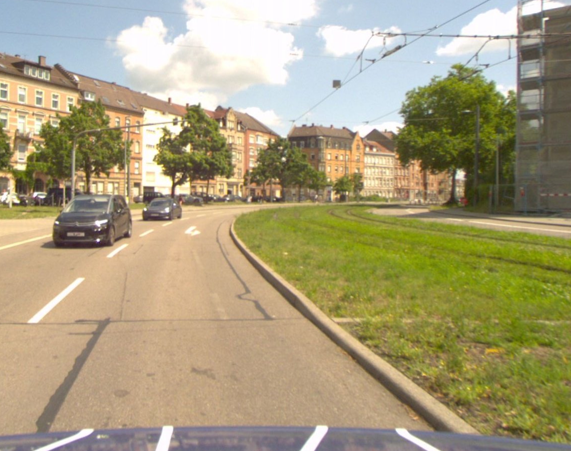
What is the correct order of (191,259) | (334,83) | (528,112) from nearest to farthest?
(191,259) → (334,83) → (528,112)

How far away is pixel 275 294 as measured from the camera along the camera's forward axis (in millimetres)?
7816

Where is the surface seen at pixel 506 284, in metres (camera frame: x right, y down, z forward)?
(3.16, 0.86, 8.14)

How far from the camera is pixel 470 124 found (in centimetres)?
6042

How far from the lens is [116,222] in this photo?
44.7 feet

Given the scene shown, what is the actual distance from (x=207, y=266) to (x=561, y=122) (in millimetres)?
28399

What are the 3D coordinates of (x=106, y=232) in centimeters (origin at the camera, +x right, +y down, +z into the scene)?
(-538, 23, 1278)

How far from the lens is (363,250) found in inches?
506

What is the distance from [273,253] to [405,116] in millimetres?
54802

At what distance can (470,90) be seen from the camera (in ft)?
189

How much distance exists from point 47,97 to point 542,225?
53308 mm

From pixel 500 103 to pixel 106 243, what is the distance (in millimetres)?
54813

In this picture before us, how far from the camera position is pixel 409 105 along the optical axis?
6125 centimetres

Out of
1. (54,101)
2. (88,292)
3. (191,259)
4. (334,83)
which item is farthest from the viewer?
(54,101)

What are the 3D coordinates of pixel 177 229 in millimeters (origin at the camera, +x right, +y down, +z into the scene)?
(-5209, 214, 20851)

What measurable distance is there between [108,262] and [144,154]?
65.2m

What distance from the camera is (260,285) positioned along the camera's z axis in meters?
8.61

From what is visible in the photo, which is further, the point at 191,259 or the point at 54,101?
the point at 54,101

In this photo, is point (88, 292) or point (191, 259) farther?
point (191, 259)

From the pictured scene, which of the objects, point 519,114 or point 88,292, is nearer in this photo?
point 88,292

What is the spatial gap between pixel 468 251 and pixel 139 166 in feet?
214

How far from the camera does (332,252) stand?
41.8 feet

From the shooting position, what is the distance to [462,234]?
19.9 metres
